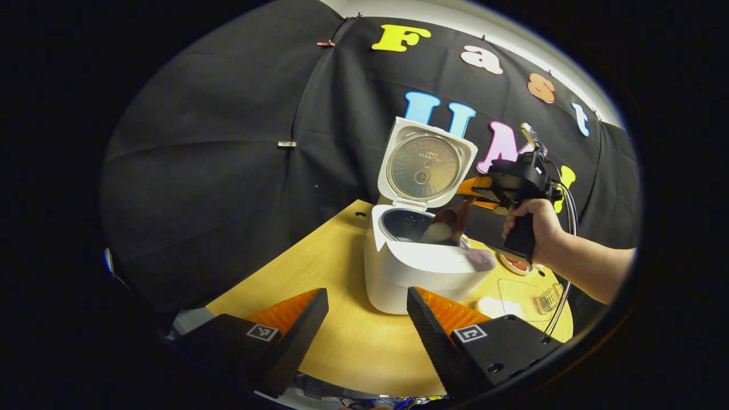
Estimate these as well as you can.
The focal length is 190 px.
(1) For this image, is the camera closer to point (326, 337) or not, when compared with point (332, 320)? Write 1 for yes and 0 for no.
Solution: 1
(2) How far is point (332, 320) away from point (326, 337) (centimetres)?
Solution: Approx. 4.6 centimetres.
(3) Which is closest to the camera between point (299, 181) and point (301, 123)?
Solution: Point (301, 123).
